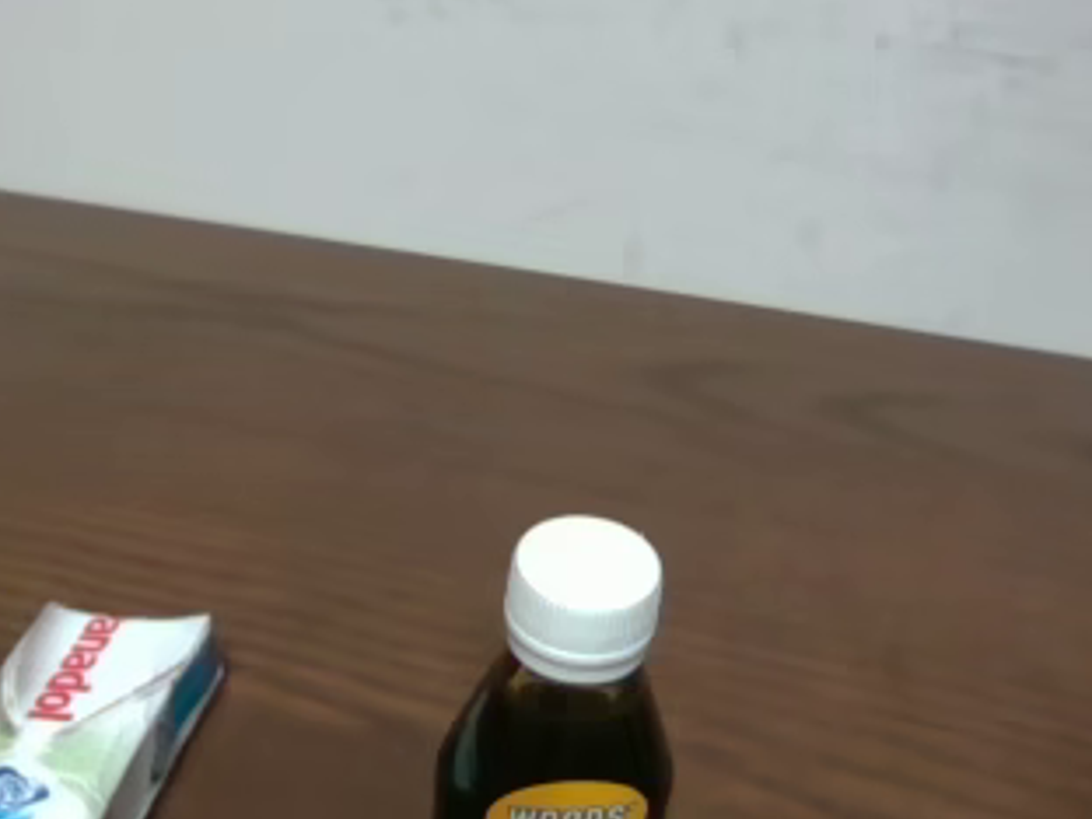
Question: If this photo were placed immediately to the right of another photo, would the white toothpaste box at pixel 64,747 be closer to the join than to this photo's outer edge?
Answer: yes

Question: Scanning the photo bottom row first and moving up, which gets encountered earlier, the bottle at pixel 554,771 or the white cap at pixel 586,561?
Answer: the bottle

